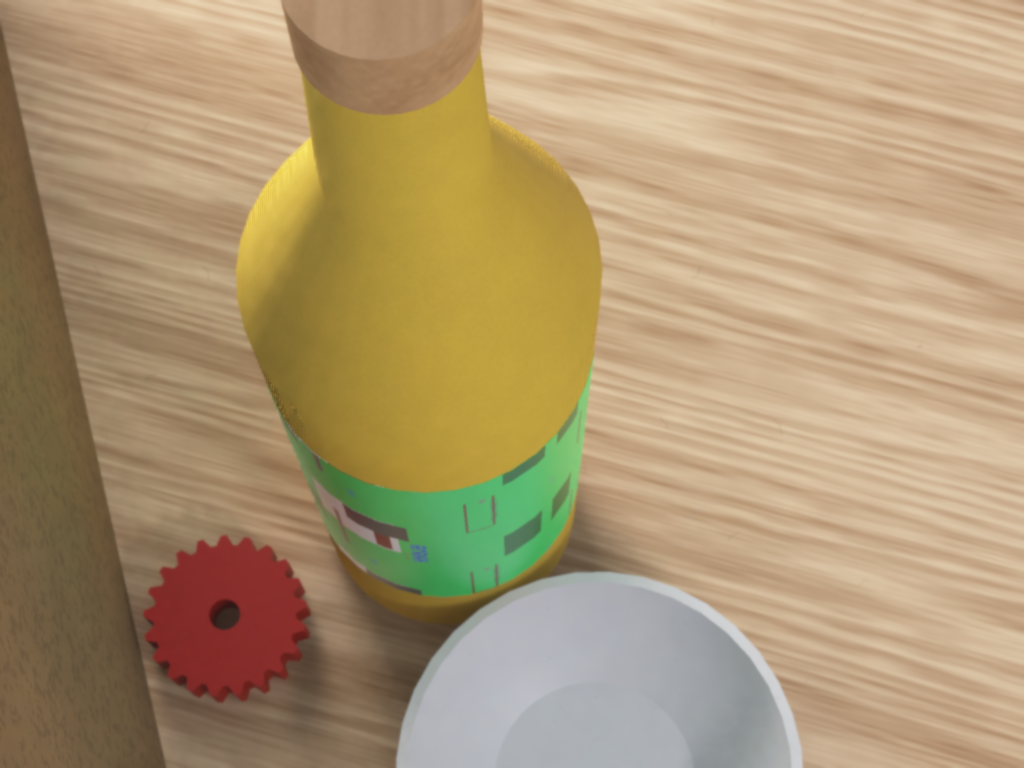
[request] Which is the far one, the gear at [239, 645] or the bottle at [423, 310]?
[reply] Farther: the gear
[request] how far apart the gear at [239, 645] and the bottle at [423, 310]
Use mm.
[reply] They're about 219 mm apart.
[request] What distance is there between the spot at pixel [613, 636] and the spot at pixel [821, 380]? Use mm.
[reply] It comes to 108 mm.
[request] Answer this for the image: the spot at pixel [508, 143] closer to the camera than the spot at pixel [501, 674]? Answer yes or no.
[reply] Yes.
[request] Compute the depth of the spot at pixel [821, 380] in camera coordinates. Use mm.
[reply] Its depth is about 558 mm.
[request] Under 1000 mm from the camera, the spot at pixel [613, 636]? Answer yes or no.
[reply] Yes.
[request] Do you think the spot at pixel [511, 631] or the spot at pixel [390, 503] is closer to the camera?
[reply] The spot at pixel [390, 503], I think.
